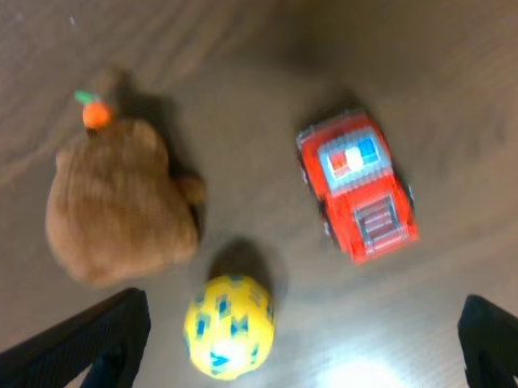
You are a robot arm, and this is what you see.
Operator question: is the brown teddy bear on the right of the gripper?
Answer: No
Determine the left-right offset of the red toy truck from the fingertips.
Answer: 3.8 centimetres to the right
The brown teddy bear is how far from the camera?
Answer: 21.2 centimetres
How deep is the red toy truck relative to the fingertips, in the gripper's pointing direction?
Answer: 12.3 centimetres
